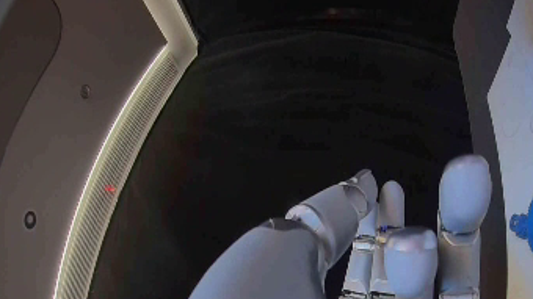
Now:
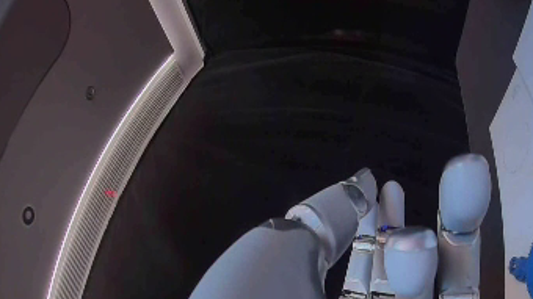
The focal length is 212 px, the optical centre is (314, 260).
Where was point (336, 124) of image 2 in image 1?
[334, 102]
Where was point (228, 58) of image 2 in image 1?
[222, 45]
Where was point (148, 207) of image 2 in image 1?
[149, 199]
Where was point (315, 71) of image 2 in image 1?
[311, 51]
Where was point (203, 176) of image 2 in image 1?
[202, 163]
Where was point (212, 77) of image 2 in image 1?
[206, 65]
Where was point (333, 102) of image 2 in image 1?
[330, 81]
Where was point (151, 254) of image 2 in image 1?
[154, 245]
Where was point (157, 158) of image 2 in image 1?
[156, 151]
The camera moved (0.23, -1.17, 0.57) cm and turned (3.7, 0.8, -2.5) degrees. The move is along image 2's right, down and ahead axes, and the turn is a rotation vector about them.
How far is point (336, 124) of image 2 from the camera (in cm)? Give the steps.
Same point in image 1: (334, 102)
Lens distortion: too large to triangulate
Estimated depth ≈ 70.2 cm
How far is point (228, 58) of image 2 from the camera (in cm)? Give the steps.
Same point in image 1: (222, 45)
Lens distortion: too large to triangulate
Estimated depth ≈ 113.0 cm
